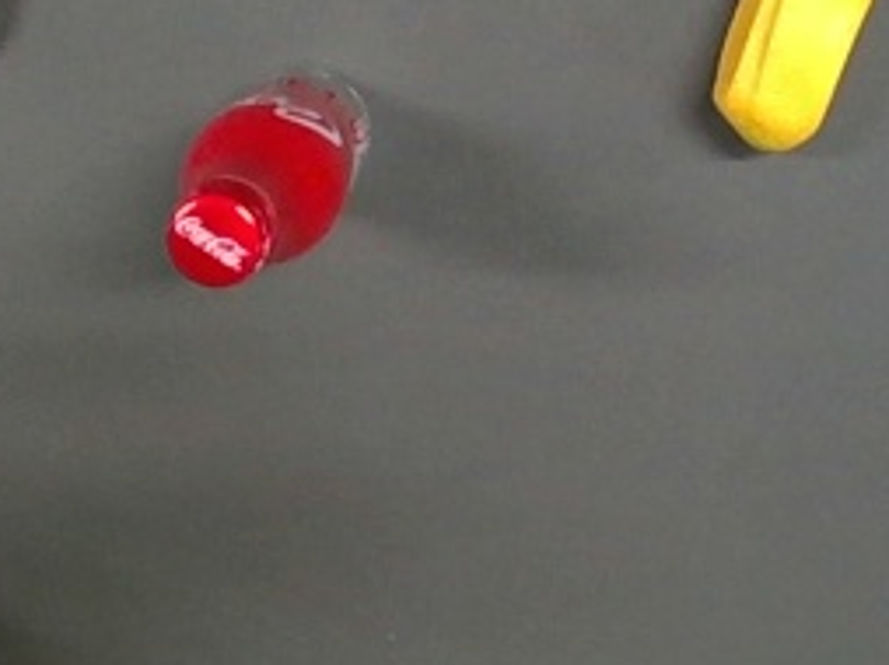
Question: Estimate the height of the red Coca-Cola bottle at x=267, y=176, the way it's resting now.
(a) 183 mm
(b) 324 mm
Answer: a

